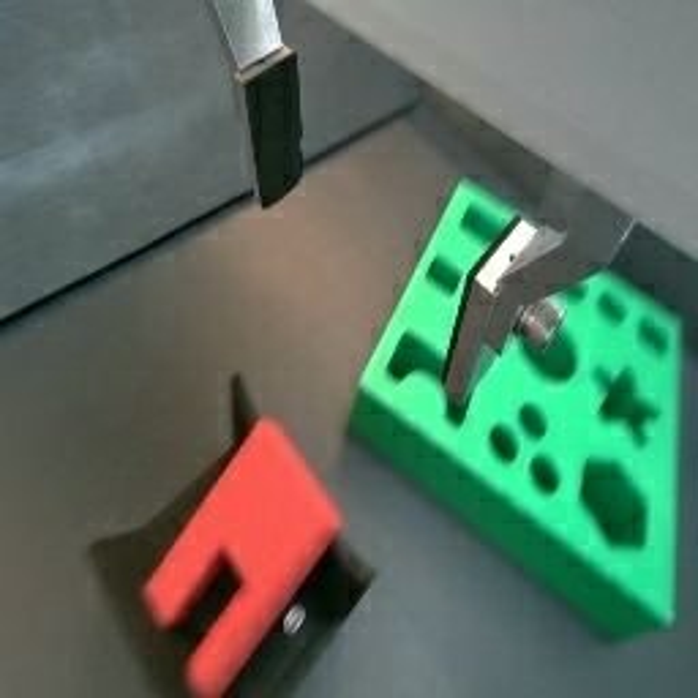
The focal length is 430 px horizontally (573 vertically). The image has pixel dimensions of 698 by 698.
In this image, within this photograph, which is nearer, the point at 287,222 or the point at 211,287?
the point at 211,287

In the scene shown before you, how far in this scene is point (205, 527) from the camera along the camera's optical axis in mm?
236

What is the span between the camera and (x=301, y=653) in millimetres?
259

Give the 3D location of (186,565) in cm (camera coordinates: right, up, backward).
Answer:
(-8.6, -9.1, -23.6)

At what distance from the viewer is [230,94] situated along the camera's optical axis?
0.420m

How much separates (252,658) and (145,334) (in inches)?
8.04

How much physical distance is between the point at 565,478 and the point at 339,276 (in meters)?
0.231

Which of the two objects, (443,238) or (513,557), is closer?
(513,557)

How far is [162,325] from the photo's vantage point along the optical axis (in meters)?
0.352

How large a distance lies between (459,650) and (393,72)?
499mm

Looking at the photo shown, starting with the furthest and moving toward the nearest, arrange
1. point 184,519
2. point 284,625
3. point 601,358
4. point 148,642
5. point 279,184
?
point 601,358, point 184,519, point 284,625, point 148,642, point 279,184

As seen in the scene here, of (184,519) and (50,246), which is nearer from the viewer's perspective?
(184,519)

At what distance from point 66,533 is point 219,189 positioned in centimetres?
25.8

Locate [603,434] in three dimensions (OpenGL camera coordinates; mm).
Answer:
(201, -49, -322)

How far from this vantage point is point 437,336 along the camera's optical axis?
1.101 feet

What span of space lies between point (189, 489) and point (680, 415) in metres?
0.454

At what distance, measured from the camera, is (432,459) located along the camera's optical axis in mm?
304

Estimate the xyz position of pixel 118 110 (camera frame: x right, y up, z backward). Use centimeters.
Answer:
(-19.0, 15.3, -36.1)

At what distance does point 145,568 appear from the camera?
0.254 meters

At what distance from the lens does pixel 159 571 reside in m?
0.241

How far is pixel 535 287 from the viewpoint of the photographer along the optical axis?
3.93 inches

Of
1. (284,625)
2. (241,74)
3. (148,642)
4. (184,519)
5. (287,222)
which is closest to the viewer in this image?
(241,74)

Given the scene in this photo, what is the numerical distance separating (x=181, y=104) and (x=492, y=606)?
0.410 meters
